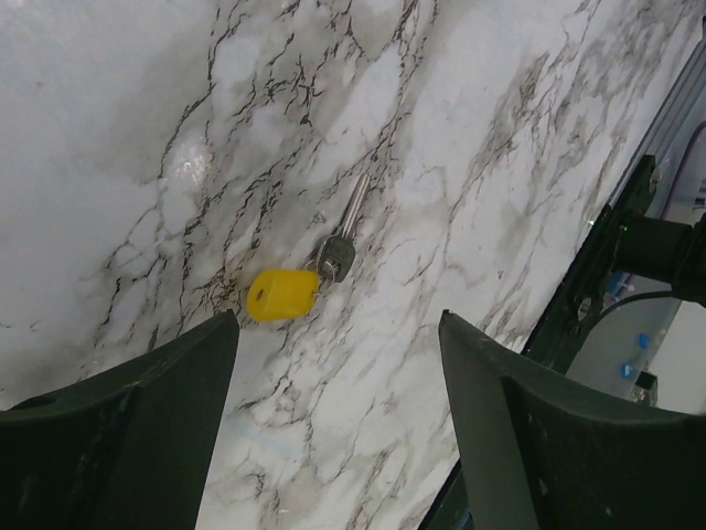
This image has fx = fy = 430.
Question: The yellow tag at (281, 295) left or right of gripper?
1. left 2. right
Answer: 1

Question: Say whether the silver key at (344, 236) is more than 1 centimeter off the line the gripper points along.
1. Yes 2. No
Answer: 1

